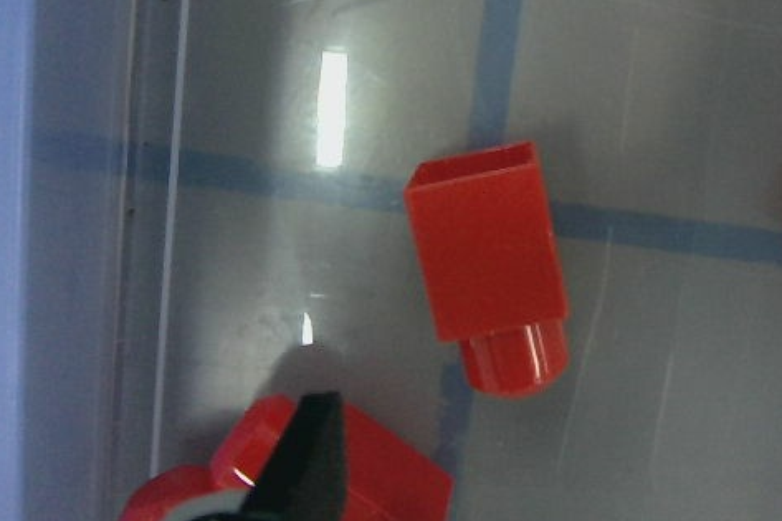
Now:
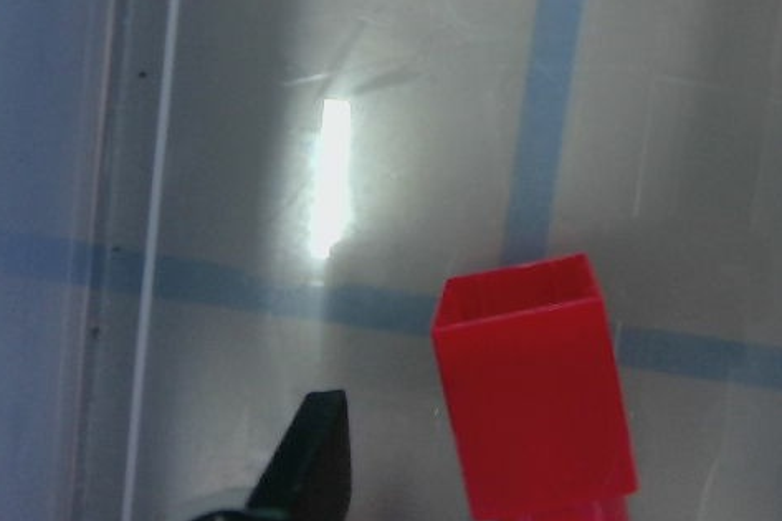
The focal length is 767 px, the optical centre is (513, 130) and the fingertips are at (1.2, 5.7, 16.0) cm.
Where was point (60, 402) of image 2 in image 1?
[104, 270]
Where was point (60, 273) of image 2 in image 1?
[101, 166]
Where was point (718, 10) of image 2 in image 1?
out of view
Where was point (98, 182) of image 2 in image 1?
[130, 90]
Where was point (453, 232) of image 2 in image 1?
[426, 126]
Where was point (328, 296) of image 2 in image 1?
[323, 181]
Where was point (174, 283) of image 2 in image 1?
[195, 172]
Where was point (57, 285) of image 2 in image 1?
[98, 175]
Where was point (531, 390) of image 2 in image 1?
[482, 237]
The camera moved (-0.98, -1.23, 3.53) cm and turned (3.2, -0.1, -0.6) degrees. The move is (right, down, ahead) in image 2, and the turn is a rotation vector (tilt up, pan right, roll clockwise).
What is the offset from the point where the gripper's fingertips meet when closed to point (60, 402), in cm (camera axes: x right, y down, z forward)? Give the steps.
In image 1: (104, 270)
Lens distortion: small
Without the rotation = (104, 270) rotated by (-3.2, 0.1, 0.6) degrees = (99, 310)
Shift in y = 310 - 402 = -92 px
Pixels from centre = 310 - 130 = 180 px
Depth = (focal length · move down - pixels from centre · move ahead) / shift = (767 · (-1.23) - 180 · 3.53) / (-92) = (-943.41 - 635.4) / (-92) = -1578.81 / (-92) = 17.2 cm
Right of the camera = (x - centre x) · depth / focal length = (60 - 513) · 17.2 / 767 = -10.2 cm
Down from the camera = (y - centre y) · depth / focal length = (402 - 130) · 17.2 / 767 = 6.1 cm
Offset = (right, down, depth) - fingertips = (-10.2, 6.1, 17.2) - (1.2, 5.7, 16.0) = (-11.4, 0.4, 1.2) cm
Would the fingertips close on that exact spot? no
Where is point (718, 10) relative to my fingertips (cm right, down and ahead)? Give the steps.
In image 1: out of view, so can't triangulate
Depth by eye ≈ 16.7 cm
Right of the camera = (x - centre x) · depth / focal length = (718 - 513) · 16.7 / 767 = 4.5 cm
Down from the camera = (y - centre y) · depth / focal length = (10 - 130) · 16.7 / 767 = -2.6 cm
Offset = (right, down, depth) - fingertips = (4.5, -2.6, 16.7) - (1.2, 5.7, 16.0) = (3.3, -8.3, 0.7) cm
Would the fingertips close on that exact spot? no
